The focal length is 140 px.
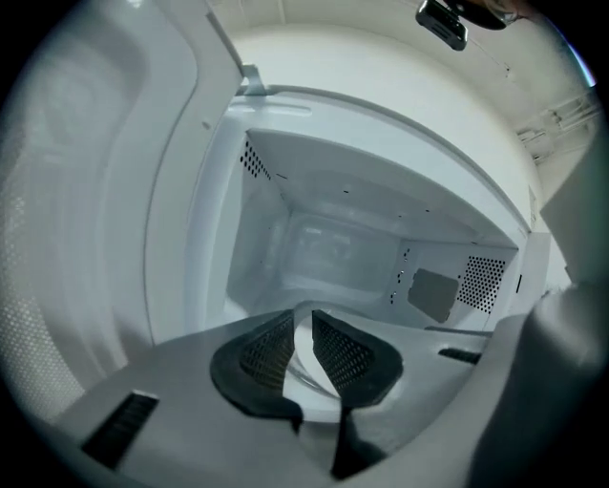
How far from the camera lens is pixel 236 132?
0.061m

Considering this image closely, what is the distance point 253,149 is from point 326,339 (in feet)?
0.451

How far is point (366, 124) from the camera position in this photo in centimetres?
6.0

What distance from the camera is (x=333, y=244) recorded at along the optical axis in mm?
329

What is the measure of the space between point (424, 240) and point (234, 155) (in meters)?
0.332

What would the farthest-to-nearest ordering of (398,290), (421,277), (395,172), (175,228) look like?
(398,290) → (421,277) → (395,172) → (175,228)

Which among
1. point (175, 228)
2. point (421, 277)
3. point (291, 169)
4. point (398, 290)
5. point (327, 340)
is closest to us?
point (175, 228)

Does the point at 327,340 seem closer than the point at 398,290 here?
Yes

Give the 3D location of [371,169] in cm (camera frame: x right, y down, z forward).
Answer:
(4.1, -4.6, 7.8)

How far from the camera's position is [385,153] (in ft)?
0.202

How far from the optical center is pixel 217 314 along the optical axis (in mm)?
88

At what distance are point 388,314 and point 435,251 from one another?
0.170 meters

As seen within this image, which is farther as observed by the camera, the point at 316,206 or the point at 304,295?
the point at 304,295

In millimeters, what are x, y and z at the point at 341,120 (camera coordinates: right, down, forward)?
(19, -64, 60)

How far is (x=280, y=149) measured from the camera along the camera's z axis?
80mm

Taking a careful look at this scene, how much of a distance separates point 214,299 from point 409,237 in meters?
0.352

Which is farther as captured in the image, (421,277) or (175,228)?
(421,277)

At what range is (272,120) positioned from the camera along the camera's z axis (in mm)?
62

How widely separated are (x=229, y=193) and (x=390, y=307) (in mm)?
371

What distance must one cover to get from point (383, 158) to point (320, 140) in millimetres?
34

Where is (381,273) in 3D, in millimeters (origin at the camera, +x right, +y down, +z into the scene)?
(191, 74, 331)

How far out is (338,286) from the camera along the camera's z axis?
33.7 centimetres

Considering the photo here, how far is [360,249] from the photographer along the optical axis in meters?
0.327
